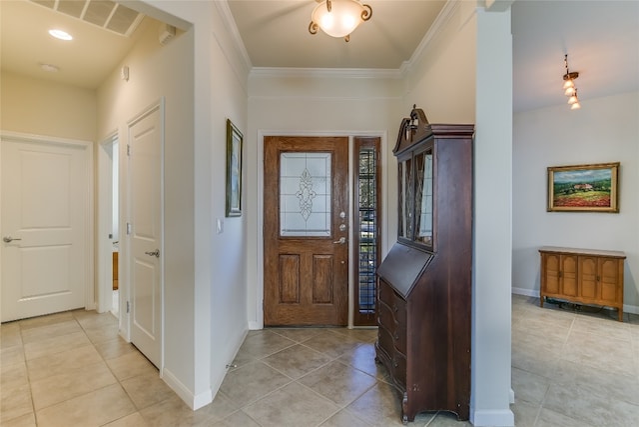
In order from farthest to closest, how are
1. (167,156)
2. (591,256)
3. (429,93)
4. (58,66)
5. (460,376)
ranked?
(591,256) > (58,66) > (429,93) > (167,156) > (460,376)

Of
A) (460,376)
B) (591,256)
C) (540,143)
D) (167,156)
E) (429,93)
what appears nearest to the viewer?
(460,376)

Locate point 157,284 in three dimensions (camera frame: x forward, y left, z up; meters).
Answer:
(2.31, 1.27, -0.56)

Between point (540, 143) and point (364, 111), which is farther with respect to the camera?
point (540, 143)

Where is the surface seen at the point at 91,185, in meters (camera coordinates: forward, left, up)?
(3.79, 2.93, 0.36)

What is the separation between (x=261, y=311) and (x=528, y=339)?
2824mm

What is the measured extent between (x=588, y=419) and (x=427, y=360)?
3.63 ft

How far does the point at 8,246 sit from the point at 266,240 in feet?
9.52

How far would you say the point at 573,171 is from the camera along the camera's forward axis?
418 centimetres

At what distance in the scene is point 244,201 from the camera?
313 centimetres

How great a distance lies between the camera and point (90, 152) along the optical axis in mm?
3762

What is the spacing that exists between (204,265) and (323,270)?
157 centimetres

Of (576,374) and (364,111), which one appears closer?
(576,374)

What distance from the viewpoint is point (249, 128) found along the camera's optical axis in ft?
10.8

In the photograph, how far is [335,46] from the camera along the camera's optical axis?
2.74 m

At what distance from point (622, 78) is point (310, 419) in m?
4.83

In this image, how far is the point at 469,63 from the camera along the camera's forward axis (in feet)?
6.22

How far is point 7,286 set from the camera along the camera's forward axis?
3320 mm

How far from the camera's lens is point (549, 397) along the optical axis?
2076 millimetres

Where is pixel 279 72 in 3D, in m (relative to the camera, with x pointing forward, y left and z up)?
(3.24, 0.44, 1.55)

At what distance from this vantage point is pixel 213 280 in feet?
6.88

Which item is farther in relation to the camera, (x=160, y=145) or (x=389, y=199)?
(x=389, y=199)

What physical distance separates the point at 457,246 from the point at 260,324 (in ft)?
7.69
